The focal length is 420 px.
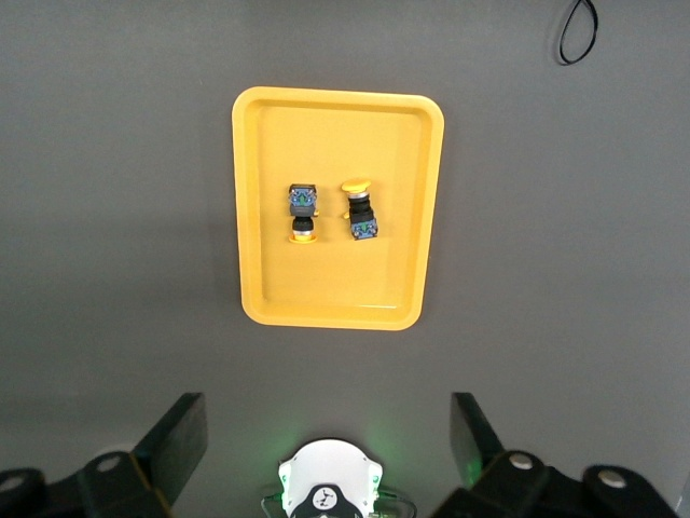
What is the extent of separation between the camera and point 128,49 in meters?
0.52

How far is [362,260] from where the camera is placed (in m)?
0.62

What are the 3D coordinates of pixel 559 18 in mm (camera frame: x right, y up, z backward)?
(255, 292, -500)

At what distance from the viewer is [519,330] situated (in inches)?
26.12

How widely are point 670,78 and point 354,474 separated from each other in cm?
73.6

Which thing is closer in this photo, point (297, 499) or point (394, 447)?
point (297, 499)

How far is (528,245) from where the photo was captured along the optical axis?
0.61m

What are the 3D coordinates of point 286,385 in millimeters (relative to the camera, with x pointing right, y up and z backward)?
(-105, -213, -709)

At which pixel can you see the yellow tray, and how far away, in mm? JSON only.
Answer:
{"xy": [422, 216], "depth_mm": 567}

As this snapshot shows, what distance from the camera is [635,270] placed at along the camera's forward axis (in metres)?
0.62

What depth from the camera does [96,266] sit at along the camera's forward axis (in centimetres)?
62.9

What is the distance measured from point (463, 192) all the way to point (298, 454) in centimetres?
52.6

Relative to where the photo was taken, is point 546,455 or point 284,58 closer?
point 284,58

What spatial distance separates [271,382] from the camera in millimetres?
706

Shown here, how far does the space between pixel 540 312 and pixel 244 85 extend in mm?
544

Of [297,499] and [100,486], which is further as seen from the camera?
[297,499]

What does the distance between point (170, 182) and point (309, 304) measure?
26.7cm

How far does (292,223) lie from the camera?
59.9 cm
